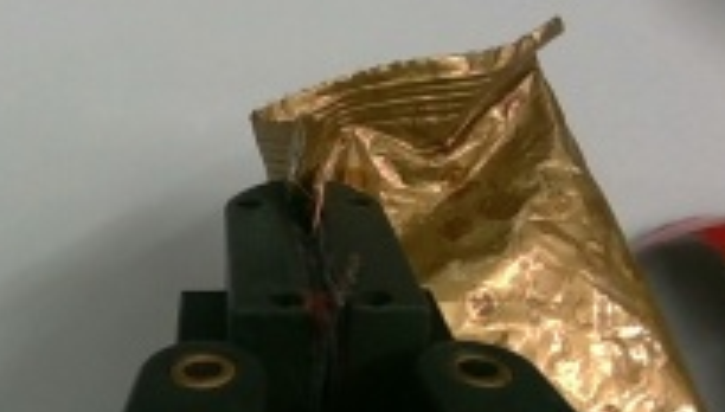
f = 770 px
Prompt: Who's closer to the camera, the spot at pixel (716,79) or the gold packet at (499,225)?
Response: Going with the gold packet at (499,225).

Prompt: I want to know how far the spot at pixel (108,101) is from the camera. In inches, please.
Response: The spot at pixel (108,101) sits about 7.4 inches away.

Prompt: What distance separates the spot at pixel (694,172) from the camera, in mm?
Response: That's 238 millimeters.

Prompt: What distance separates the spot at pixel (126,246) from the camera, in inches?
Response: I'd say 6.6 inches.

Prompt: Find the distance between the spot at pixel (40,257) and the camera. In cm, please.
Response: Looks like 16.0 centimeters.

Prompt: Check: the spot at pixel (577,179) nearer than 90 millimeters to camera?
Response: no

